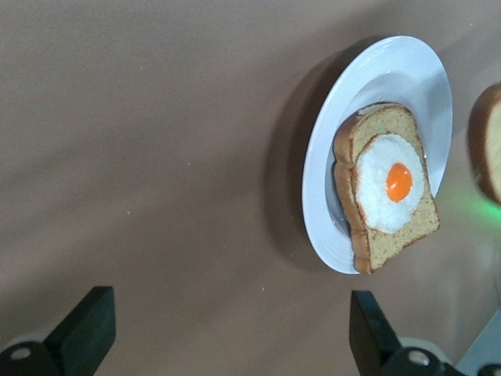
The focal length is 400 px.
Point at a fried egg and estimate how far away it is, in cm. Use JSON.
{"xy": [389, 190], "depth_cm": 35.2}
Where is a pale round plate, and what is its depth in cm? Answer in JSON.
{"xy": [400, 69], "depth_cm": 34.9}
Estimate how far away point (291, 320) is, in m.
0.384
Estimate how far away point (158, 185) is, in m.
0.263
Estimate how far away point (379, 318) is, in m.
0.128
